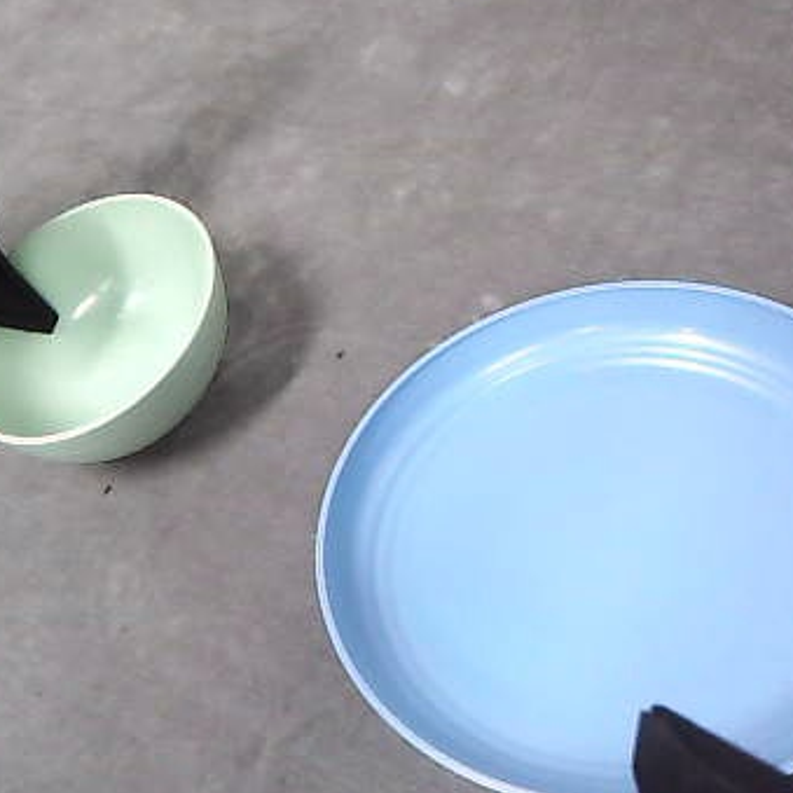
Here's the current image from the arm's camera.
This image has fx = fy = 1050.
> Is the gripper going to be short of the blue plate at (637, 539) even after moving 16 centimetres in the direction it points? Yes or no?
Yes
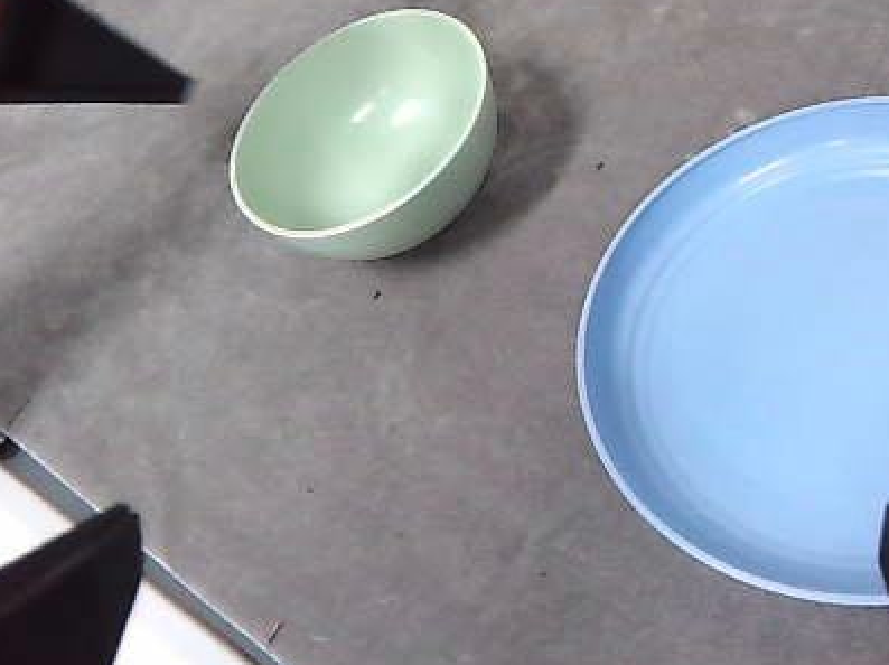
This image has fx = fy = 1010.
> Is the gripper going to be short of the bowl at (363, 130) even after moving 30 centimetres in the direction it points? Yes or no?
Yes
